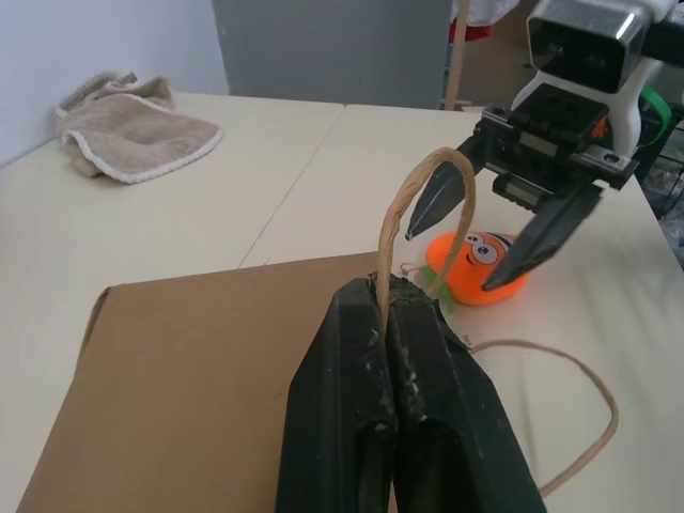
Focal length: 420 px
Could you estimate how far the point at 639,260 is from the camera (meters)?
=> approximately 0.39 meters
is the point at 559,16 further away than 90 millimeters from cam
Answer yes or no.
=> yes
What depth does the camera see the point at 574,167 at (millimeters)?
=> approximately 204 millimeters
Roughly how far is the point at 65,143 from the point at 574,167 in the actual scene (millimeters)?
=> approximately 653 millimeters
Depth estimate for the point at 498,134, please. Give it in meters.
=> approximately 0.22 meters
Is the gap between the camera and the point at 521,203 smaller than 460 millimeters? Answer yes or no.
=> yes
